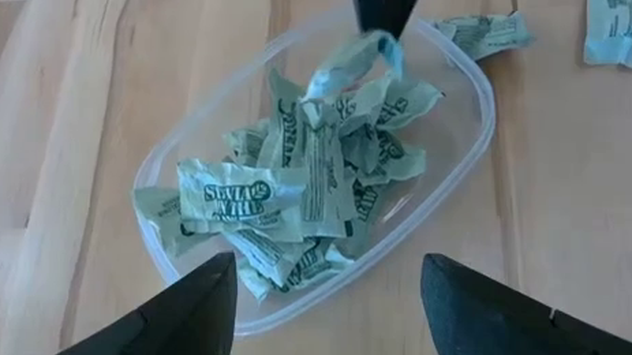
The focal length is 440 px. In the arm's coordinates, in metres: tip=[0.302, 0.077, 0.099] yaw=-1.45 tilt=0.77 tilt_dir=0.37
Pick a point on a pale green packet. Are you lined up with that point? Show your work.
Pale green packet: pixel (154, 200)
Where the gripper would land if lowered vertically: (364, 318)
Error right in the picture ≈ -0.078 m
Error up in the picture ≈ 0.044 m
Picture right, in the arm's axes = (cos(yaw), sin(yaw)) = (cos(-1.45), sin(-1.45)) = (0.121, -0.993)
Picture up, in the arm's axes = (-sin(yaw), cos(yaw)) = (0.993, 0.121)
Move = error right × picture right + error up × picture up = -0.078 × (0.121, -0.993) + 0.044 × (0.993, 0.121) = (0.034, 0.083) m
New position = tip + move = (0.302, 0.077) + (0.034, 0.083) = (0.336, 0.160) m
Distance to move = √(0.034² + 0.083²) = 0.090 m
Lined up (within 0.02 m)? 0.090 ≥ 0.02, so no
